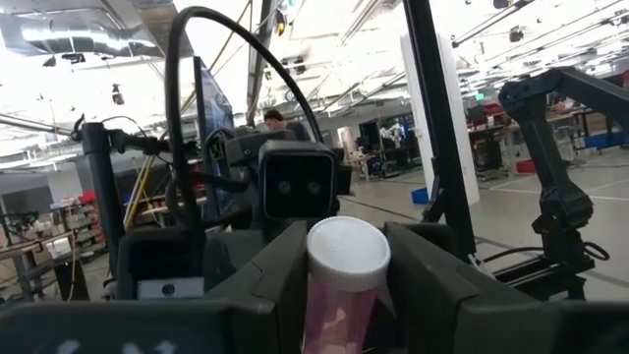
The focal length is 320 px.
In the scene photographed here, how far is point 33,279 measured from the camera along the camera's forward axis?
3231 millimetres

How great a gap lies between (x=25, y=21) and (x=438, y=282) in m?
3.995

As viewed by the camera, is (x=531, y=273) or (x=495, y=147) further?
(x=495, y=147)

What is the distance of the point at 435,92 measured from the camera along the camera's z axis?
54.6 centimetres

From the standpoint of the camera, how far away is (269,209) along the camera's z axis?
193 millimetres

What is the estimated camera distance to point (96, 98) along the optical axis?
13.622 feet

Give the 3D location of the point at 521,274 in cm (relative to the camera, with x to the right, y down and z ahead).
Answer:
(41.5, 19.3, 64.2)

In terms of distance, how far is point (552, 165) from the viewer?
0.623 metres

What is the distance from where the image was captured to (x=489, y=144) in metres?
5.020

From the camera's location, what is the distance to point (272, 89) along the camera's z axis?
15.343 feet

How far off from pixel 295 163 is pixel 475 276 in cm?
13.3

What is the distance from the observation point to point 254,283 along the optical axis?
65 millimetres

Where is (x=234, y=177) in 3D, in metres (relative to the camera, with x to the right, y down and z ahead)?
(-0.065, -0.002, 0.249)

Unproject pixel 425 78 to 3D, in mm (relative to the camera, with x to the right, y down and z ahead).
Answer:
(184, -174, 542)

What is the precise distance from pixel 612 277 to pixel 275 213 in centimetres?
264.9

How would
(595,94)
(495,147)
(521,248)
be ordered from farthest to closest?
(495,147), (521,248), (595,94)

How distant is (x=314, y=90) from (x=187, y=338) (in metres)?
5.398

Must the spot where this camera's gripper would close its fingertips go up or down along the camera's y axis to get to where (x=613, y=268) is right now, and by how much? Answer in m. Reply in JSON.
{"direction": "down", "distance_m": 0.562}

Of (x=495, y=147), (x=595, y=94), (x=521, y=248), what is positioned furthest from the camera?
(x=495, y=147)

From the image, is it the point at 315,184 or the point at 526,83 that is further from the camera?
the point at 526,83

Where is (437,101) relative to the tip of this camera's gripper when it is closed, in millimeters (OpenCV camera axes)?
(198, -154, 438)

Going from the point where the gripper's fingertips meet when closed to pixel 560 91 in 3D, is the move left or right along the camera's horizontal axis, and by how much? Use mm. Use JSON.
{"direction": "right", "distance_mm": 446}

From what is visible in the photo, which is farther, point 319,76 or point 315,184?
point 319,76

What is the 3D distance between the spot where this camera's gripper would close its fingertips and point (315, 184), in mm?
86

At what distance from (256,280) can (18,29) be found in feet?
13.045

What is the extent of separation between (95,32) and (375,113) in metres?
4.072

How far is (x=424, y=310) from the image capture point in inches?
2.92
